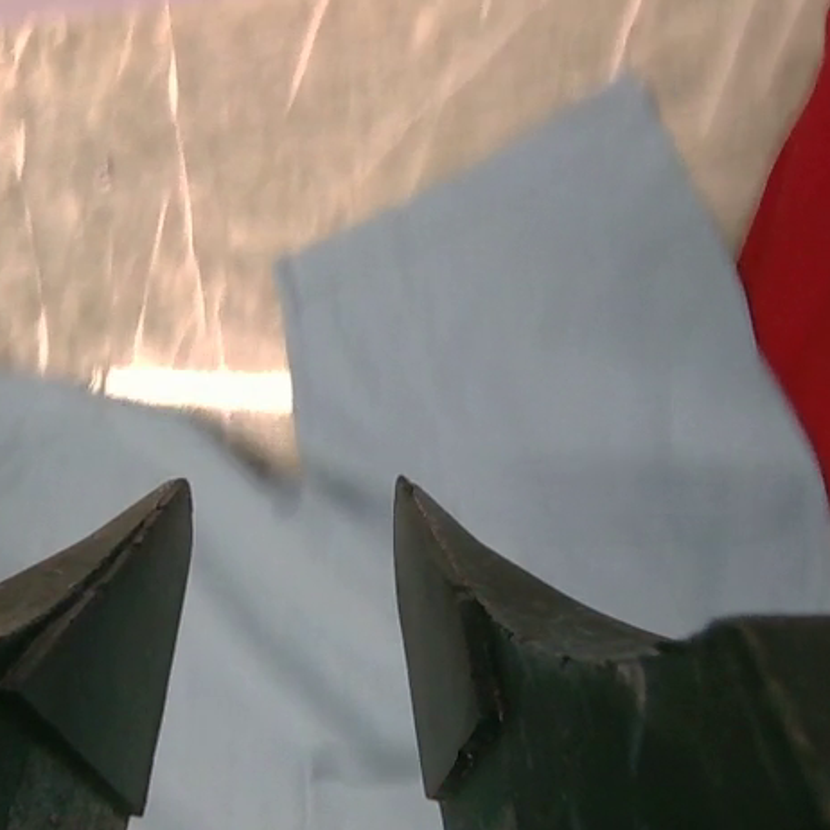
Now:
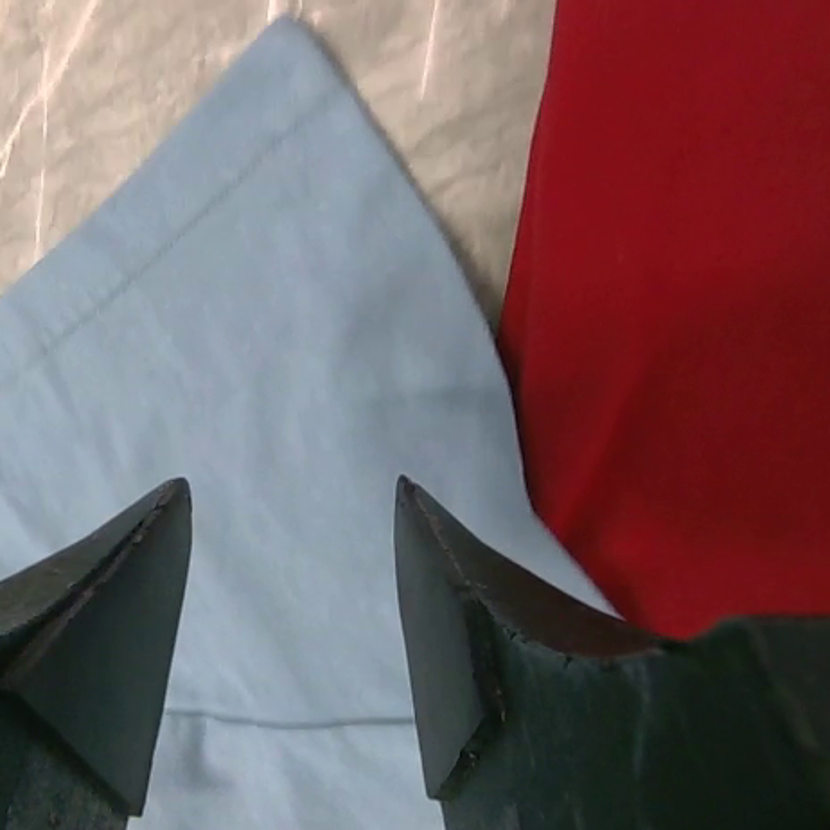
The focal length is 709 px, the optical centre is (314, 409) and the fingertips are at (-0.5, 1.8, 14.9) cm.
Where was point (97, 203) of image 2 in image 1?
[465, 169]
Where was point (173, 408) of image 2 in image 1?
[490, 306]
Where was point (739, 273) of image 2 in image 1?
out of view
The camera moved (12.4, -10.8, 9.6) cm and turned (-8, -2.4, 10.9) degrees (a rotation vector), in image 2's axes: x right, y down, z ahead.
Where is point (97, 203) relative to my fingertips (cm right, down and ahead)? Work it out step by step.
Same point in image 1: (465, 169)
Lens distortion: small
Without the rotation = (465, 169) rotated by (8, 2.4, -10.9) degrees = (445, 20)
Shift in x = 445 − 97 = 348 px
Pixels from centre = 445 − 314 = 131 px
Depth = (focal length × move right − pixels from centre × move ahead) / shift = (709 × 12.4 − 131 × 9.6) / 348 = (8791.6 − 1257.6) / 348 = 7534 / 348 = 21.6 cm
Right of the camera = (x − centre x) × depth / focal length = (97 − 314) × 21.6 / 709 = -6.6 cm
Down from the camera = (y − centre y) × depth / focal length = (203 − 409) × 21.6 / 709 = -6.3 cm
From the fingertips = (right, down, depth) − fingertips = (-6.6, -6.3, 21.6) − (-0.5, 1.8, 14.9) = (-6.1, -8.1, 6.7) cm
Would the fingertips close on that exact spot? no
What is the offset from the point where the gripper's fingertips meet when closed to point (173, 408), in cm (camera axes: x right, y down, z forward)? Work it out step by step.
Same point in image 1: (490, 306)
Lens distortion: small
Without the rotation = (490, 306) rotated by (8, 2.4, -10.9) degrees = (495, 165)
Shift in x = 495 − 173 = 322 px
Pixels from centre = 495 − 314 = 181 px
Depth = (focal length × move right − pixels from centre × move ahead) / shift = (709 × 12.4 − 181 × 9.6) / 322 = (8791.6 − 1737.6) / 322 = 7054 / 322 = 21.9 cm
Right of the camera = (x − centre x) × depth / focal length = (173 − 314) × 21.9 / 709 = -4.4 cm
Down from the camera = (y − centre y) × depth / focal length = (408 − 409) × 21.9 / 709 = 0.0 cm
From the fingertips = (right, down, depth) − fingertips = (-4.4, 0.0, 21.9) − (-0.5, 1.8, 14.9) = (-3.9, -1.8, 7.0) cm
Would the fingertips close on that exact spot? no
